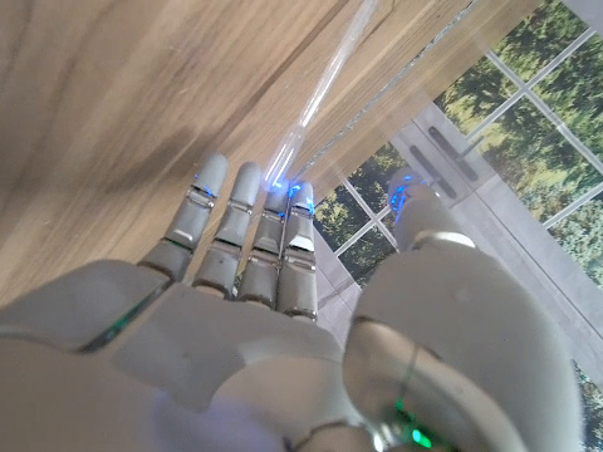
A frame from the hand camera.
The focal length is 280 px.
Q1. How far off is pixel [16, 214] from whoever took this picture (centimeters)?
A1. 13.8

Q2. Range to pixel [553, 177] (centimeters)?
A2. 49.0

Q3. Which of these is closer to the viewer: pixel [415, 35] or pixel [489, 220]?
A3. pixel [415, 35]

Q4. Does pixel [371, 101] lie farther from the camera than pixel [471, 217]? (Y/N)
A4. N

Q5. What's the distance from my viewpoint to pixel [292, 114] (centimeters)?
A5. 23.5

